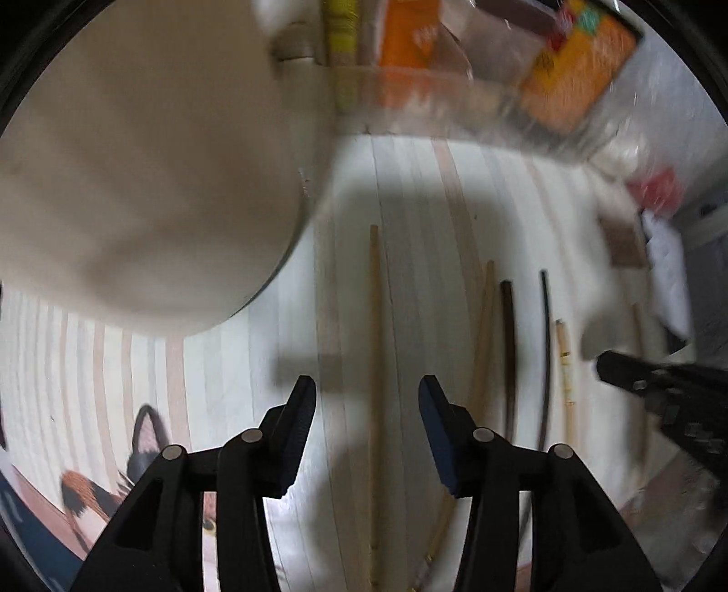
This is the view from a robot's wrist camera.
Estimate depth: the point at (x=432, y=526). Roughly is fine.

0.12 metres

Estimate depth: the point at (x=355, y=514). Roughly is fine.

0.12 metres

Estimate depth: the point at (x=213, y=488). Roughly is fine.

0.06 metres

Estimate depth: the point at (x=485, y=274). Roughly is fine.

0.15 metres

